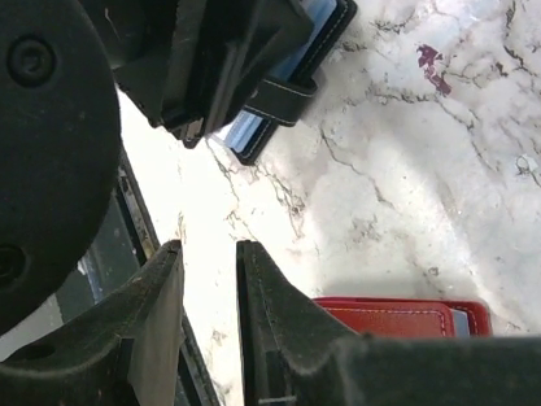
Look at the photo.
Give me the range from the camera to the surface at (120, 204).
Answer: 0.38 m
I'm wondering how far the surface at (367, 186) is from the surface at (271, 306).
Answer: 0.16 m
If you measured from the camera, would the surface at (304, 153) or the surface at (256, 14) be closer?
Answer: The surface at (256, 14)
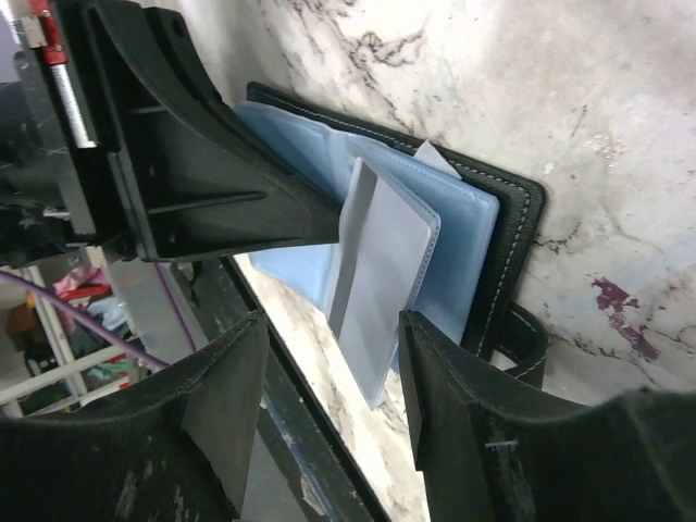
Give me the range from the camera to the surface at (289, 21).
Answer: 0.18 m
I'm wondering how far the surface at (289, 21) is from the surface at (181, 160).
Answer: 0.08 m
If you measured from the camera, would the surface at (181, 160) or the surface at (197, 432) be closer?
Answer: The surface at (197, 432)
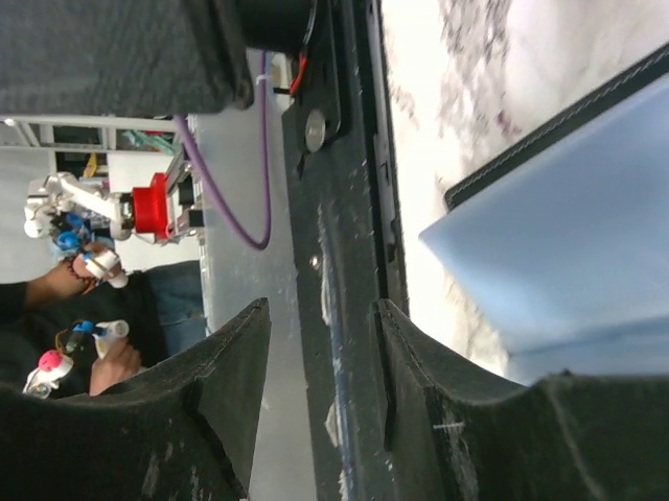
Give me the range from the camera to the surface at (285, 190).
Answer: 0.38 m
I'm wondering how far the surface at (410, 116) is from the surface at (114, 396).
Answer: 0.20 m
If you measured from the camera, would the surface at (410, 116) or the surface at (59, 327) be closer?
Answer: The surface at (410, 116)
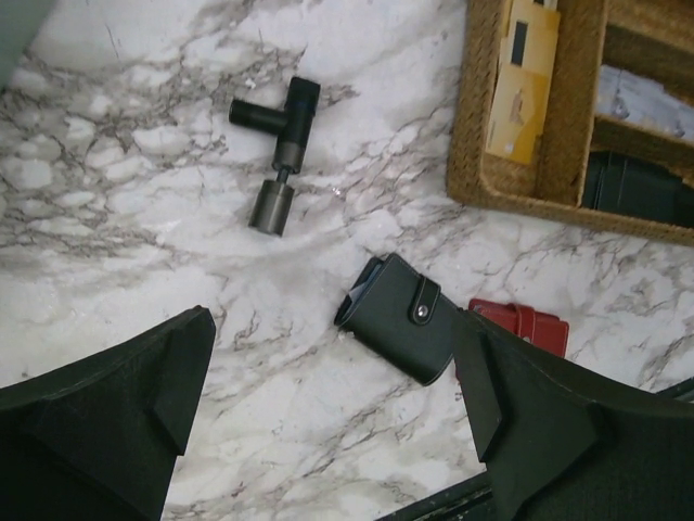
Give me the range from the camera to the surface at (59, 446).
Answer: 0.07 m
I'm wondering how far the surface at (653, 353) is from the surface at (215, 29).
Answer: 0.55 m
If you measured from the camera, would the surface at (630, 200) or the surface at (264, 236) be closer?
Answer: The surface at (264, 236)
